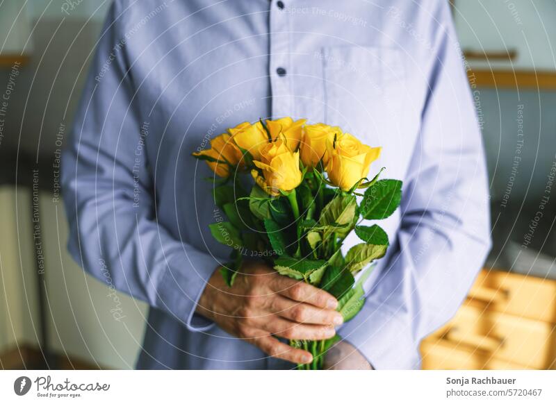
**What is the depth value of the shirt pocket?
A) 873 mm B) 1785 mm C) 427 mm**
A

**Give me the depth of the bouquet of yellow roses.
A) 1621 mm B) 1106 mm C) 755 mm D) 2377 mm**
C

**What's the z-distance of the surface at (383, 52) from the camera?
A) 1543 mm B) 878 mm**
B

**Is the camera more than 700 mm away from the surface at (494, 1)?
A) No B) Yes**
B

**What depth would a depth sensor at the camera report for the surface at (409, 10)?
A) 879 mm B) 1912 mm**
A

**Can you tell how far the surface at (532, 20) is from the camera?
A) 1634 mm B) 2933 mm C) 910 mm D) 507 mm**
C

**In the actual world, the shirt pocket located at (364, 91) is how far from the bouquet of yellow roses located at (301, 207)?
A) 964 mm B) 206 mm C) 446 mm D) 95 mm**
B

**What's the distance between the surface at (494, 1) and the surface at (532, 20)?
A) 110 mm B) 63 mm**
B

